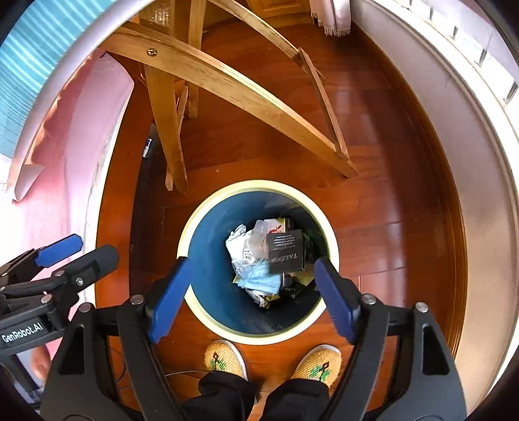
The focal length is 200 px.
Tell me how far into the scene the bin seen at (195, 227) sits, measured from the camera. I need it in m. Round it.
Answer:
0.30 meters
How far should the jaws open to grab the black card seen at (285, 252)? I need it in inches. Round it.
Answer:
3 inches
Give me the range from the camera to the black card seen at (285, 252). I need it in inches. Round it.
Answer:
15 inches
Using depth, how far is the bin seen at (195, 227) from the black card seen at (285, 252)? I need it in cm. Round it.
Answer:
19 centimeters
